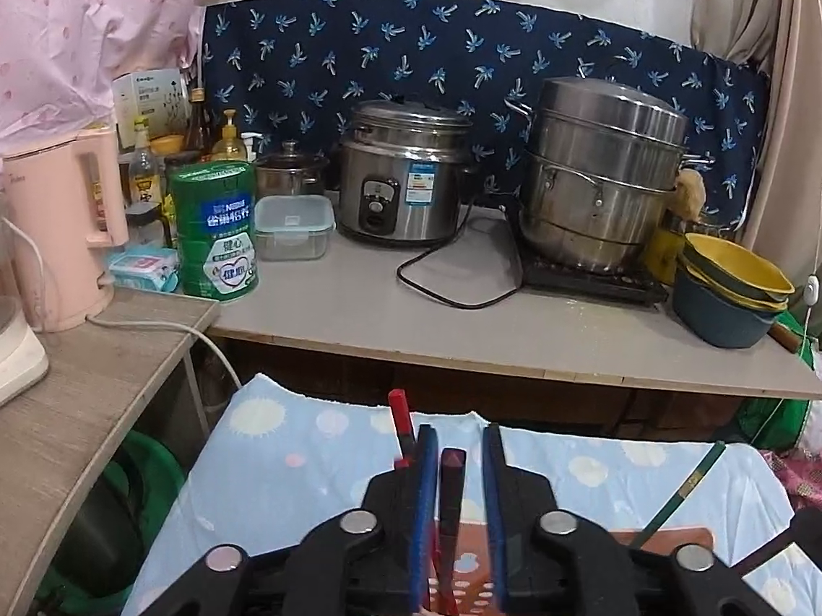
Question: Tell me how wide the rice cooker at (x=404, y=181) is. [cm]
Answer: 22.5 cm

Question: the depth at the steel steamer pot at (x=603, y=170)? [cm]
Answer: 65.6 cm

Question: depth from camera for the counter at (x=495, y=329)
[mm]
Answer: 636 mm

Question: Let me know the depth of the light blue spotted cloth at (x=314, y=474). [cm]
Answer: 38.8 cm

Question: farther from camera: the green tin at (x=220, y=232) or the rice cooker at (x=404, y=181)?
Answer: the rice cooker

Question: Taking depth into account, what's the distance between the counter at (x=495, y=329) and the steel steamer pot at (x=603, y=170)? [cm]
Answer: 30.9 cm

